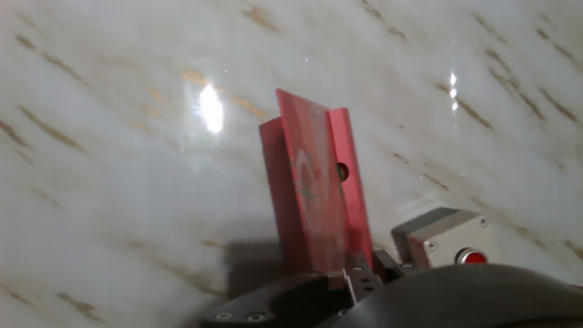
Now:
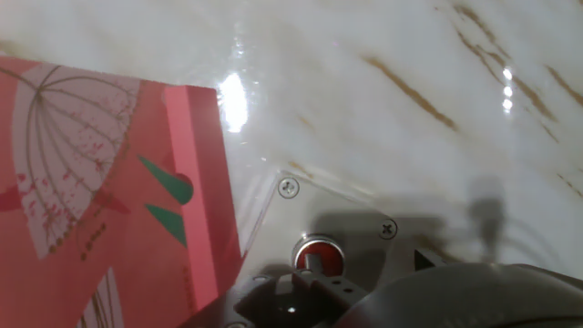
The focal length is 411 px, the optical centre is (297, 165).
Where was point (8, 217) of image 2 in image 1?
[321, 182]
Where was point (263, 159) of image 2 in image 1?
[378, 153]
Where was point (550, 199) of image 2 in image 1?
[546, 168]
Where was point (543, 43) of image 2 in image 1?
[537, 73]
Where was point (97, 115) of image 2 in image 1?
[321, 128]
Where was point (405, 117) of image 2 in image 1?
[461, 121]
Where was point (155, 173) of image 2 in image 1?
[334, 162]
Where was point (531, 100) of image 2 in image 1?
[532, 109]
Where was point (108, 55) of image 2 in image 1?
[280, 90]
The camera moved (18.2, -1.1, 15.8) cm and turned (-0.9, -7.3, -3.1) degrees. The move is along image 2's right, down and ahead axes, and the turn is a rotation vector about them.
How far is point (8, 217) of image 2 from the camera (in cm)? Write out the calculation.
Match in image 1: (321, 182)
Lens distortion: small
Corrected for the turn = (321, 182) rotated by (0.9, 7.3, 3.1) degrees = (373, 178)
Shift in x = 373 − 8 = 365 px
Pixels from centre = 373 − 297 = 76 px
Depth = (focal length × move right − pixels from centre × move ahead) ÷ shift = (411 × 18.2 − 76 × 15.8) ÷ 365 = (7480.2 − 1200.8) ÷ 365 = 6279.4 ÷ 365 = 17.2 cm
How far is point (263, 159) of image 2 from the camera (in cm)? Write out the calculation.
Match in image 1: (378, 153)
Lens distortion: small
Corrected for the turn = (378, 153) rotated by (0.9, 7.3, 3.1) degrees = (435, 152)
Shift in x = 435 − 263 = 172 px
Pixels from centre = 435 − 297 = 138 px
Depth = (focal length × move right − pixels from centre × move ahead) ÷ shift = (411 × 18.2 − 138 × 15.8) ÷ 172 = (7480.2 − 2180.4) ÷ 172 = 5299.8 ÷ 172 = 30.8 cm
